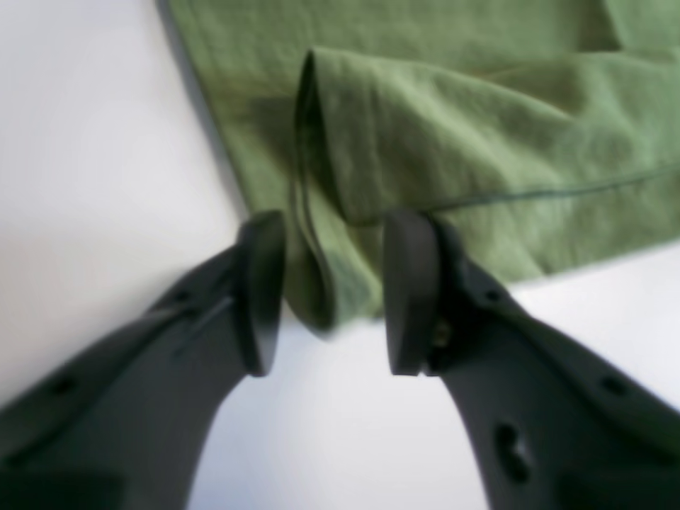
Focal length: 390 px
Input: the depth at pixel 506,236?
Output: approximately 16.3 cm
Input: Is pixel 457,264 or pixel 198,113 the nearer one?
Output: pixel 457,264
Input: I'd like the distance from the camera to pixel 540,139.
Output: approximately 16.0 cm
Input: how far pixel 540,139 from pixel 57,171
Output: approximately 20.0 cm
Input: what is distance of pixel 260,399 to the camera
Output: approximately 14.9 cm
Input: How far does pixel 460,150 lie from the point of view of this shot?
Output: approximately 15.1 cm
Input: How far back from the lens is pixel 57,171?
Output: approximately 15.8 cm
